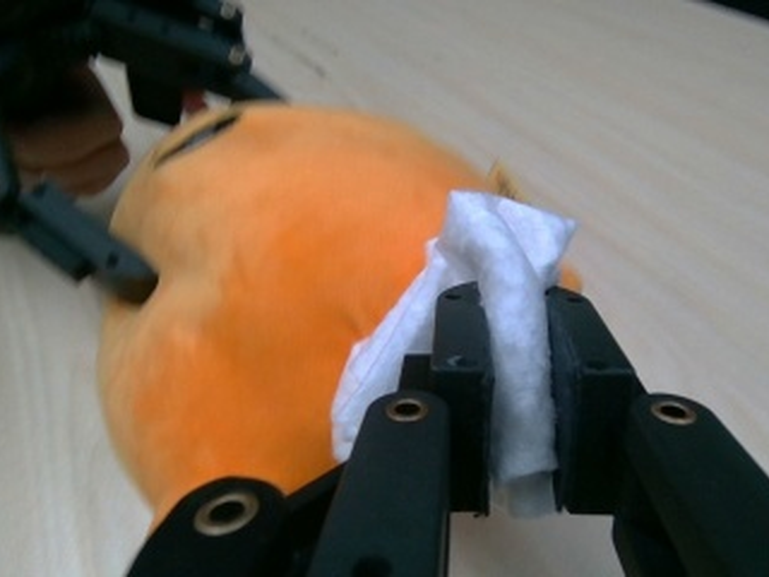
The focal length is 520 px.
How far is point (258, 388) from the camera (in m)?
0.107
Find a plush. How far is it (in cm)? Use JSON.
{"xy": [282, 207], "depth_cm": 13.3}
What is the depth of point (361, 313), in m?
0.112
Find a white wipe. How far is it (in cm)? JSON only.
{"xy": [501, 244], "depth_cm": 9.9}
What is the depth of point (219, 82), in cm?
18.7
